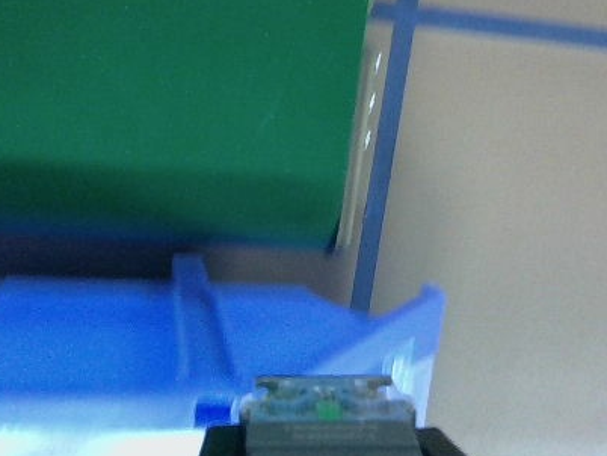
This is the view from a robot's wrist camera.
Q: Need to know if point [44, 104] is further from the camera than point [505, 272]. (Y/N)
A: N
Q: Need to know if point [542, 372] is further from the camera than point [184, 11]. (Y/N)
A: Y
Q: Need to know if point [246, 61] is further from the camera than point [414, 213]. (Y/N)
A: N
